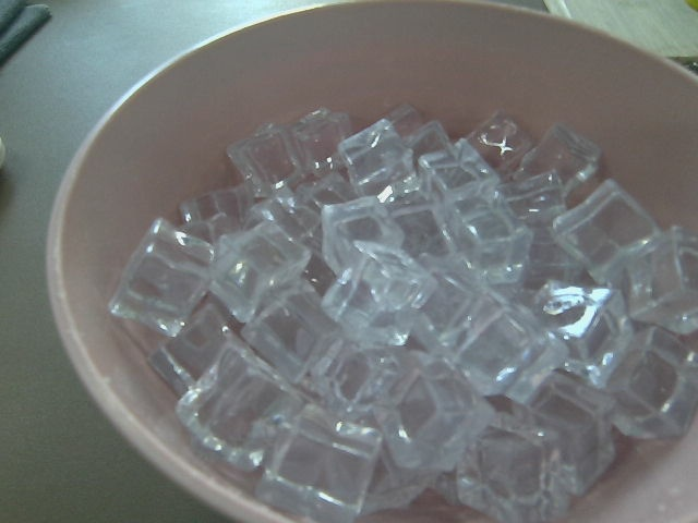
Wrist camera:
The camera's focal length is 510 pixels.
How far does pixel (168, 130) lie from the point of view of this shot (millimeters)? From the viewpoint of this photo, pixel (168, 130) is 213mm away.
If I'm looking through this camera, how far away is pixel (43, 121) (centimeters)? From the viewpoint of this photo, pixel (43, 121) is 32.5cm away.
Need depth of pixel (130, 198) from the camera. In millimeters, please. From the viewpoint of this photo, pixel (130, 198) is 200mm away.
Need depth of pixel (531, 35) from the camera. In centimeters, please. In this image, the depth of pixel (531, 35) is roughly 21.5cm.
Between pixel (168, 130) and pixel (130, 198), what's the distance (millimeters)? The direct distance between pixel (168, 130) and pixel (130, 198) works out to 35mm.
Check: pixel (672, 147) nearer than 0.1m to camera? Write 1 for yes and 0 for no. 0
